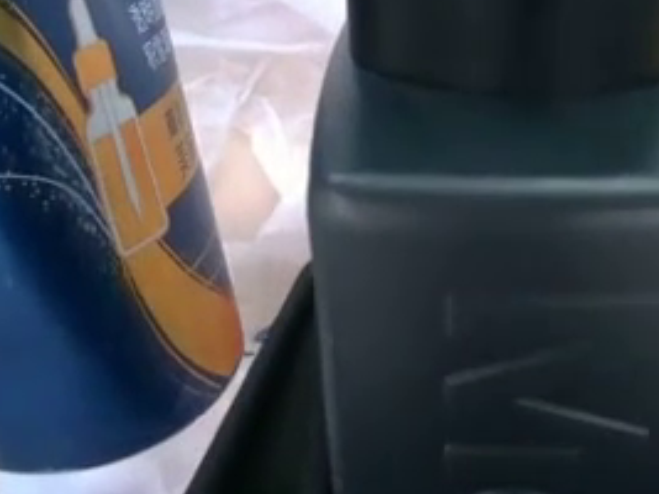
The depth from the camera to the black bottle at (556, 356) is 6 centimeters.
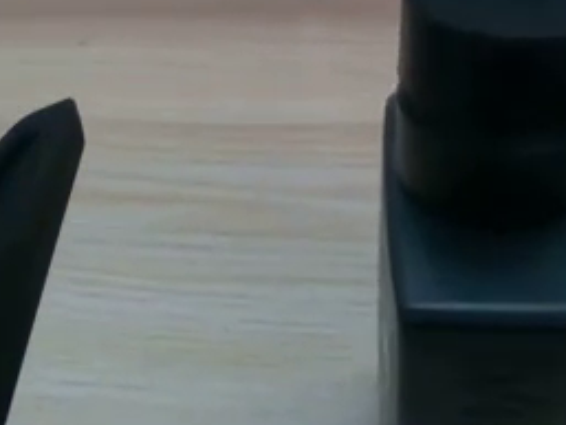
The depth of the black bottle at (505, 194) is 10 centimeters.
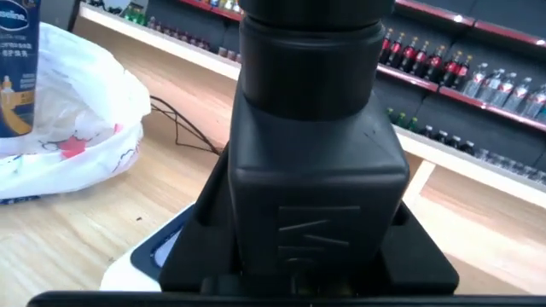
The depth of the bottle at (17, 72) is 32 centimeters.
